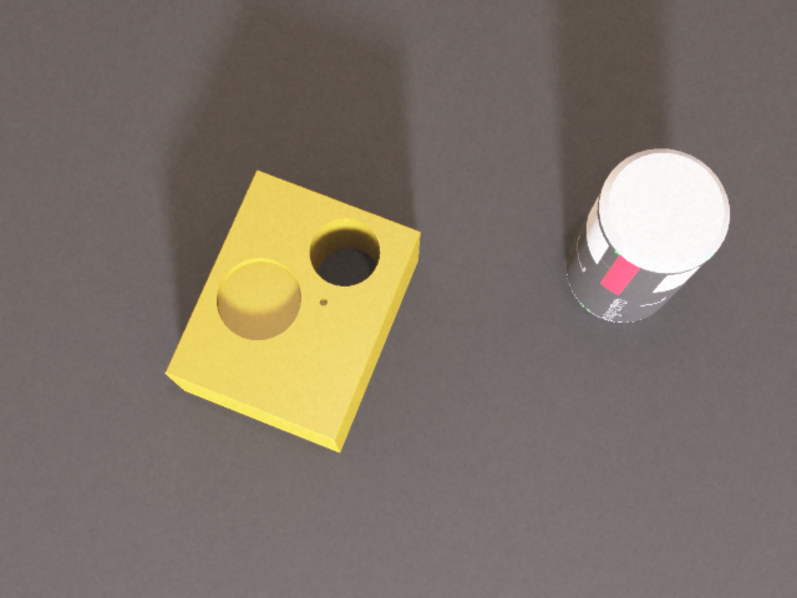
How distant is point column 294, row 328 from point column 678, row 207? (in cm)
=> 21.3 centimeters
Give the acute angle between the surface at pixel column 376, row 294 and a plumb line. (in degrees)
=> 90°
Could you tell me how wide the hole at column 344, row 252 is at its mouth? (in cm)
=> 3.9 centimeters
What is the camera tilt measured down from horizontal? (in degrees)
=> 76°
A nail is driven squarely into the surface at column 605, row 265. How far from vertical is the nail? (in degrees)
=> 90°
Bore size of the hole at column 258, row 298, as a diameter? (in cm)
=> 4.7 centimeters
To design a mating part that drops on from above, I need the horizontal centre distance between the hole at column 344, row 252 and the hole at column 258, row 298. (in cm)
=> 5.4 centimeters
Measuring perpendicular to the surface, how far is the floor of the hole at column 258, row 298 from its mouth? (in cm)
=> 0.7 centimeters
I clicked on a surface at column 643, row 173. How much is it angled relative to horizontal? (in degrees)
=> 0°
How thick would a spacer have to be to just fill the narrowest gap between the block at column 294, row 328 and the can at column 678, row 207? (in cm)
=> 9.0 centimeters
